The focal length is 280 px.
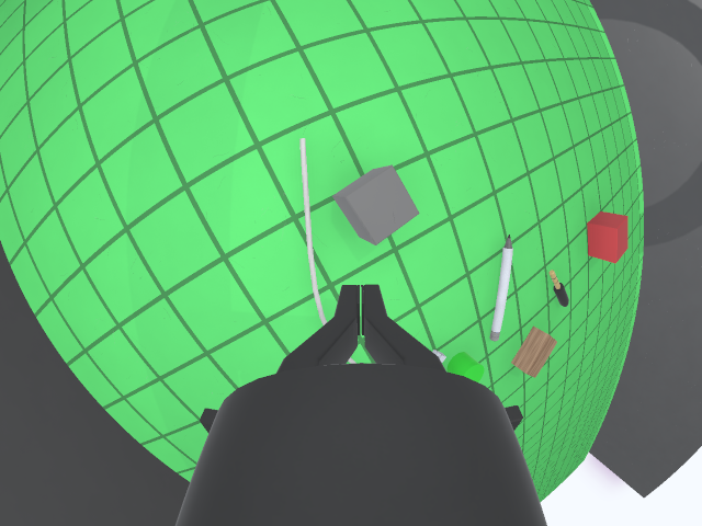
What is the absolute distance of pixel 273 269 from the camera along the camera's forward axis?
6.72 inches

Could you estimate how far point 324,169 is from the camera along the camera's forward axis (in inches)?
6.47

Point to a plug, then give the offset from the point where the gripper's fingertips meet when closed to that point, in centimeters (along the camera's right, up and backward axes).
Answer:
[559, 289], offset (22.6, -1.1, -10.7)

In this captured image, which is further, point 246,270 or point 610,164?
point 610,164

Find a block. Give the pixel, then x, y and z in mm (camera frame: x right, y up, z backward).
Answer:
[534, 352], at (197, -96, -244)

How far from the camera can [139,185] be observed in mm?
134

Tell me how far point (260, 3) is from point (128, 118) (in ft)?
0.38

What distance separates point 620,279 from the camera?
1.082 ft

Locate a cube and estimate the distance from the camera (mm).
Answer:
[376, 204], 145 mm

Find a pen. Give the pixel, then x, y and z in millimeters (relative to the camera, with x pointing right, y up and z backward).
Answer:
(502,289), at (134, -24, -220)

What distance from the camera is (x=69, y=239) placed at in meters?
0.12

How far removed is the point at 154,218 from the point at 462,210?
0.21m

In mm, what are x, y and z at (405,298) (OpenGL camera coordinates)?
(40, -26, -202)

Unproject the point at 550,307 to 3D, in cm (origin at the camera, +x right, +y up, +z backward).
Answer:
(23.1, -5.2, -26.4)

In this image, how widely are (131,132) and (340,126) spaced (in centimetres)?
13.7

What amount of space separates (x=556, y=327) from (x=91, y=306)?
47.2 centimetres

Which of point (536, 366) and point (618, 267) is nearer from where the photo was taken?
point (536, 366)

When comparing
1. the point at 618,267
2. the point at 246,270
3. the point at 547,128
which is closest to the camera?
the point at 246,270

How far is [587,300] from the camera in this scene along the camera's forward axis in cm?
29.5

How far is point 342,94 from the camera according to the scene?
15.5 centimetres

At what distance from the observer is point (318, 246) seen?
6.89 inches

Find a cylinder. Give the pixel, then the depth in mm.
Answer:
(465, 366), 215 mm
